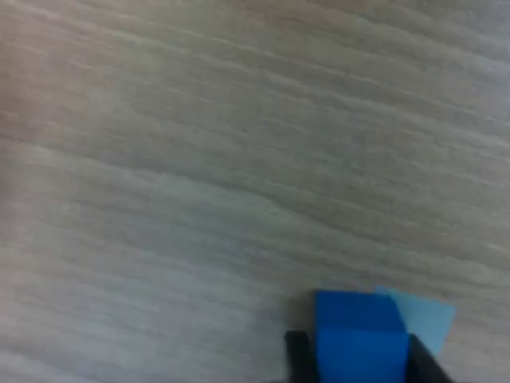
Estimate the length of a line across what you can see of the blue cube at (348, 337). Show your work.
Actual size ≈ 2.5 cm
Edges: (315, 337), (408, 337)
Size in pixels = 408 − 315 = 93 px
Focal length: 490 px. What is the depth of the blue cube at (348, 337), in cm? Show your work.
Distance from the camera = focal length × actual size / size in pixels = 490 × 2.5 / 93 = 13.2 cm
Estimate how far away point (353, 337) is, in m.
0.135
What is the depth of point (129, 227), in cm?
16.4
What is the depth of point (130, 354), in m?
0.176
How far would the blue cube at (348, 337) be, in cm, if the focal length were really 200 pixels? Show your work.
Distance from the camera = focal length × actual size / size in pixels = 200 × 2.5 / 93 = 5.4 cm
